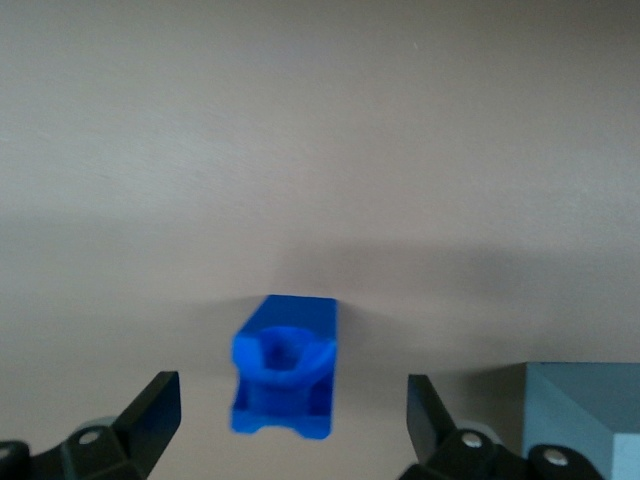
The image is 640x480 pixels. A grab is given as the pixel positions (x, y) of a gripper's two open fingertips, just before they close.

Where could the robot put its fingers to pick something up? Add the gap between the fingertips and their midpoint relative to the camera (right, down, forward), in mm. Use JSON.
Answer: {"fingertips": [[221, 354], [356, 367]], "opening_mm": 69, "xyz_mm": [-18, 61, 194]}

